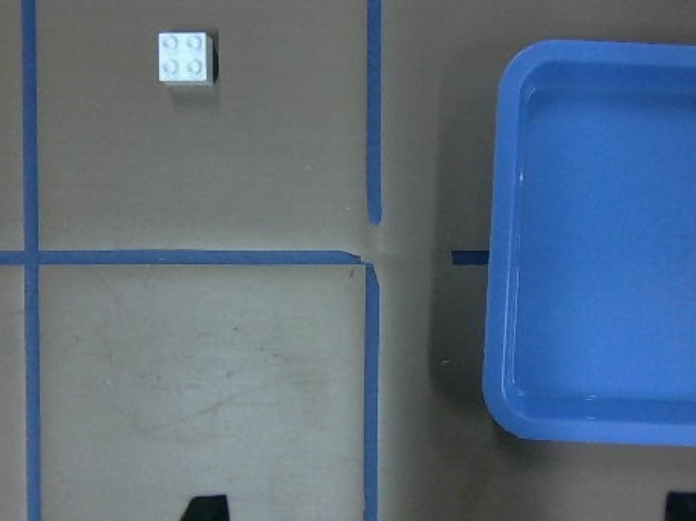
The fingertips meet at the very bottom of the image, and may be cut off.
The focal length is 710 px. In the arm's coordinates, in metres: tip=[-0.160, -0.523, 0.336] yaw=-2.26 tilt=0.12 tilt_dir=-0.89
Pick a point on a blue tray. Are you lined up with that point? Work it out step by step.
Blue tray: pixel (686, 298)
Where the gripper would land: (406, 328)
Offset right in the picture ≈ 0.198 m
Offset up in the picture ≈ 0.016 m
Picture right, in the arm's axes = (cos(yaw), sin(yaw)) = (cos(-2.26), sin(-2.26)) = (-0.636, -0.772)
Picture up, in the arm's axes = (-sin(yaw), cos(yaw)) = (0.772, -0.636)
Move = offset right × picture right + offset up × picture up = 0.198 × (-0.636, -0.772) + 0.016 × (0.772, -0.636) = (-0.114, -0.163) m
Target = tip + move = (-0.160, -0.523) + (-0.114, -0.163) = (-0.274, -0.686) m
Distance to move = √((-0.114)² + (-0.163)²) = 0.199 m
Lined up (within 0.02 m)? 0.199 ≥ 0.02, so no
